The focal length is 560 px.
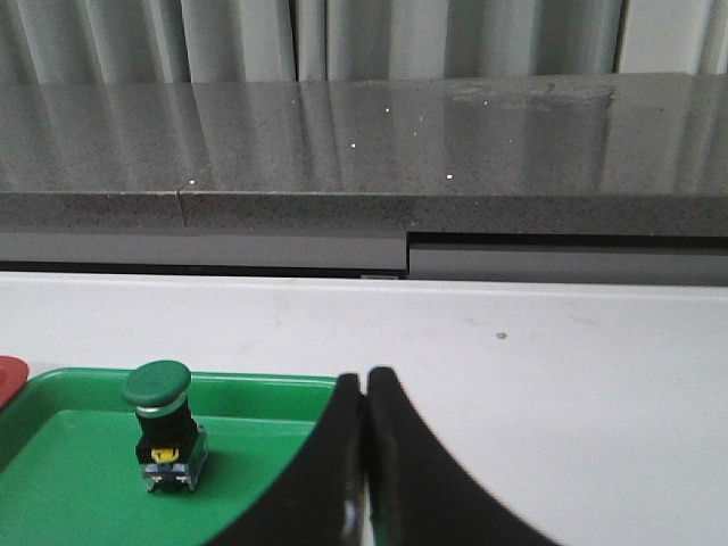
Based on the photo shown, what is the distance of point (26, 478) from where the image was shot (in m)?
0.360

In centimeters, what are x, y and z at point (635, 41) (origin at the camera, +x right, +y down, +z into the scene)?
(45.9, -36.5, 94.5)

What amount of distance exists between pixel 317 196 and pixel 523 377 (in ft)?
0.806

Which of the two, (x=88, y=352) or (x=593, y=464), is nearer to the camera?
(x=593, y=464)

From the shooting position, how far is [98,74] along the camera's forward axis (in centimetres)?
112.7

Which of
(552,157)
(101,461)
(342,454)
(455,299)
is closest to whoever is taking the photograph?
(342,454)

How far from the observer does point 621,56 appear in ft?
3.150

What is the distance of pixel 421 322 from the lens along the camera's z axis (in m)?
0.504

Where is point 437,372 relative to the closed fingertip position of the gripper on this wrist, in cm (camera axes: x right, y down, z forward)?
(5.8, 5.7, 32.6)

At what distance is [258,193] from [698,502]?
1.369 feet

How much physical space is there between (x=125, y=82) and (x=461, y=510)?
47.01 inches

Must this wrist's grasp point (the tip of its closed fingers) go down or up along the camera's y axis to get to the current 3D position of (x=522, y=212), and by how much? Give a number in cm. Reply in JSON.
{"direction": "up", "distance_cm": 7.6}

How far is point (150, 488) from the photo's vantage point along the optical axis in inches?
13.48

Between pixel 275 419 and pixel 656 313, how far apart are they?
0.346m

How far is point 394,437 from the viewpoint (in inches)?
3.34

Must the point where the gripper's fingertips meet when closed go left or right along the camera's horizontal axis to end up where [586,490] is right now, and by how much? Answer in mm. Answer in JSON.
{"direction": "right", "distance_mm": 133}

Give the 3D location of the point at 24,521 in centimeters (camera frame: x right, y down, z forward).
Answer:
(-19.7, 15.3, 33.0)

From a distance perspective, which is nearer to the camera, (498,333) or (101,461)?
(101,461)

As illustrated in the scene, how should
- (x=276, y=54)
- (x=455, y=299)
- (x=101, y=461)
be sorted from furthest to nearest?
(x=276, y=54)
(x=455, y=299)
(x=101, y=461)

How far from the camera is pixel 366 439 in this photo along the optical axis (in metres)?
0.087

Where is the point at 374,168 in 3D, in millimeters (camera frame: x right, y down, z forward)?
(15, -96, 590)

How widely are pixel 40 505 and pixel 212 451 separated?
103mm

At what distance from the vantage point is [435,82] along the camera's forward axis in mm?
986

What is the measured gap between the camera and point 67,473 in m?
0.363

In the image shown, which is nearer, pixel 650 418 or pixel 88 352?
pixel 650 418

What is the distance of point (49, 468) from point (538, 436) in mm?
323

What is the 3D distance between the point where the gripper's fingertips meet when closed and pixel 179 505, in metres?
0.275
